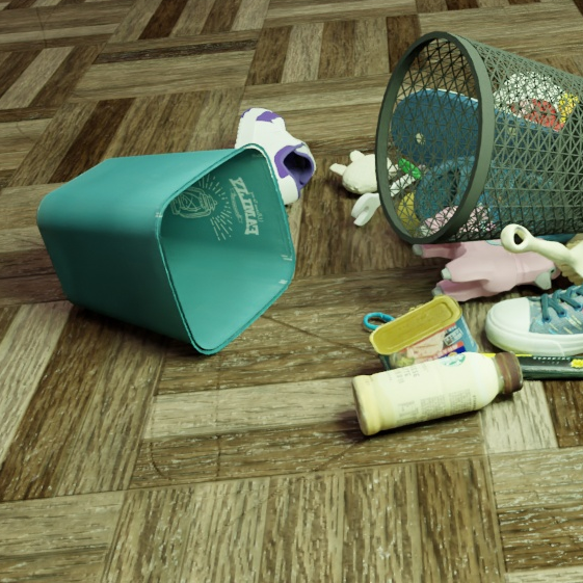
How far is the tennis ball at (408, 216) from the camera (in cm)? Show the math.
Edge pixels: (407, 191), (416, 237)
Physical size across the line of sight ≈ 5.9 cm
Size in the image = √((416 − 407)² + (237 − 191)²) = 47 px
Focal length ≈ 950 px
Distance = focal length × physical size / size in the image = 950 × 5.9 / 47 = 119.3 cm
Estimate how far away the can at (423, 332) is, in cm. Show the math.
Edge pixels: (381, 359), (465, 320)
Physical size across the line of sight ≈ 9.5 cm
Size in the image = √((465 − 381)² + (359 − 320)²) = 93 px
Distance = focal length × physical size / size in the image = 950 × 9.5 / 93 = 97.0 cm
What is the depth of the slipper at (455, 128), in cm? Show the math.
Edge pixels: (400, 157), (540, 125)
Physical size across the line of sight ≈ 19.0 cm
Size in the image = √((540 − 400)² + (157 − 125)²) = 144 px
Distance = focal length × physical size / size in the image = 950 × 19.0 / 144 = 125.3 cm
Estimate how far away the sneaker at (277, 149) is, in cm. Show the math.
Edge pixels: (242, 113), (305, 186)
Physical size across the line of sight ≈ 14.0 cm
Size in the image = √((305 − 242)² + (186 − 113)²) = 96 px
Distance = focal length × physical size / size in the image = 950 × 14.0 / 96 = 138.5 cm
